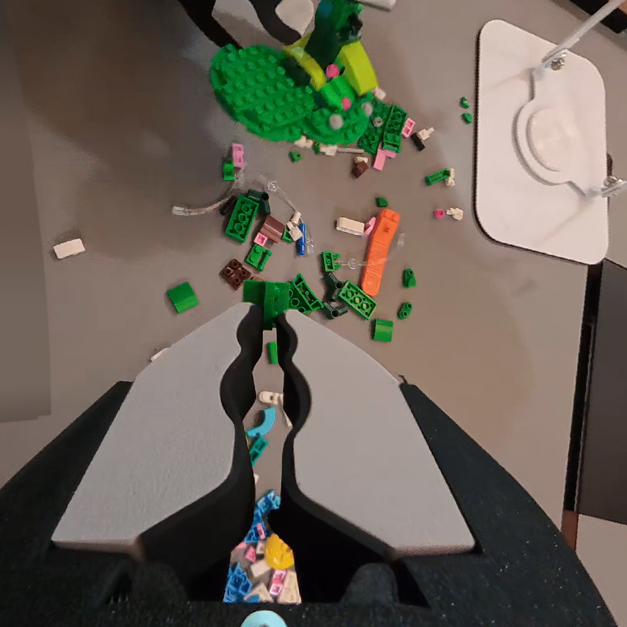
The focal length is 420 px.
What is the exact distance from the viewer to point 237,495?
0.221 feet

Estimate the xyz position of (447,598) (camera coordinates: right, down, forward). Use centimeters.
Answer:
(1.7, 3.8, 5.6)

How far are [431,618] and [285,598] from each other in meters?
0.276

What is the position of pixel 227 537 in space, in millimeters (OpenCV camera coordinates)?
(-15, 38, 68)

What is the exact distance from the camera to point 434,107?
1.359ft

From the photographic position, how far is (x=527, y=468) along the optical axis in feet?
1.276

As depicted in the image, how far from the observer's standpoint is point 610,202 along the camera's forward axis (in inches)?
19.50

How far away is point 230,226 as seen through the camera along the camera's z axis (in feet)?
1.010

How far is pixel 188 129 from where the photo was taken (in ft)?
1.017

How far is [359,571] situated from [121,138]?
31.1 cm

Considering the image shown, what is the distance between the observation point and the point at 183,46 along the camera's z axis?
0.319 m

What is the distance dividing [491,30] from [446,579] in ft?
1.714

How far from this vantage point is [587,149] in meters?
0.485

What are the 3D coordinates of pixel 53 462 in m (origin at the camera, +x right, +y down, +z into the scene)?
(-0.046, 0.027, 0.068)

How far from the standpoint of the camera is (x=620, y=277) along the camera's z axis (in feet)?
1.585

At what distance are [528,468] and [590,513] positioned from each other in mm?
84

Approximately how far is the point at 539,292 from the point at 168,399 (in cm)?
42.3
